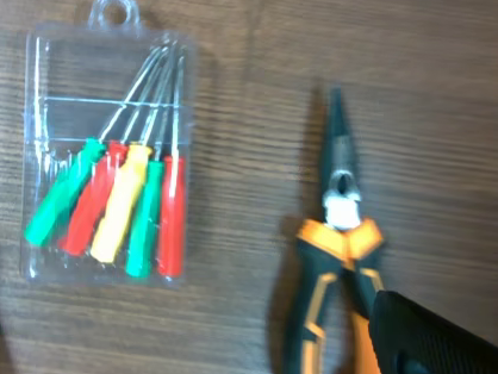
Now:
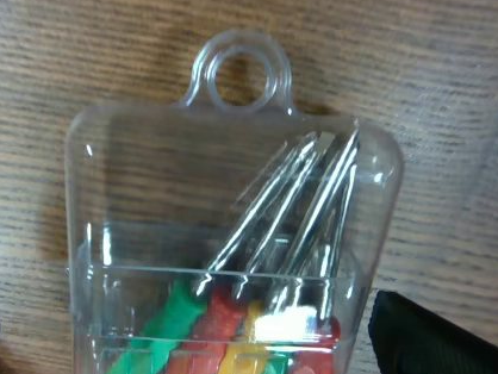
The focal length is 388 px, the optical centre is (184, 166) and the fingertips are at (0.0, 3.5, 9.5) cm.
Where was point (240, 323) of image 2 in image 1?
[124, 151]
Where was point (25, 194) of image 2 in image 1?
out of view
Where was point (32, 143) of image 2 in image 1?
[2, 64]
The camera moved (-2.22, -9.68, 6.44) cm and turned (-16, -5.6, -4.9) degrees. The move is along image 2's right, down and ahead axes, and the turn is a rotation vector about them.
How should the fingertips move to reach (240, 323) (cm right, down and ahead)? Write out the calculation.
In image 1: (124, 151)
Lens distortion: small
Without the rotation = (124, 151) rotated by (16, 5.6, 4.9) degrees = (167, 35)
Shift in y = 35 - 323 = -288 px
Pixels from centre = 35 - 166 = -131 px
Depth = (focal length * move down - pixels from centre * move ahead) / shift = (388 * (-9.68) - (-131) * 6.44) / (-288) = (-3755.84 - (-843.64)) / (-288) = -2912.2 / (-288) = 10.1 cm
Right of the camera = (x - centre x) * depth / focal length = (240 - 184) * 10.1 / 388 = 1.5 cm
Down from the camera = (y - centre y) * depth / focal length = (323 - 166) * 10.1 / 388 = 4.1 cm
Offset = (right, down, depth) - fingertips = (1.5, 4.1, 10.1) - (0.0, 3.5, 9.5) = (1.5, 0.6, 0.6) cm
Between the fingers? yes
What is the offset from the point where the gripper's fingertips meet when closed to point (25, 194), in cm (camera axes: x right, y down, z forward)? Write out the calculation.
In image 1: out of view, so can't triangulate
Depth by eye: about 10.6 cm
Right of the camera = (x - centre x) * depth / focal length = (25 - 184) * 10.6 / 388 = -4.3 cm
Down from the camera = (y - centre y) * depth / focal length = (194 - 166) * 10.6 / 388 = 0.8 cm
Offset = (right, down, depth) - fingertips = (-4.3, 0.8, 10.6) - (0.0, 3.5, 9.5) = (-4.3, -2.7, 1.1) cm
Between the fingers? no
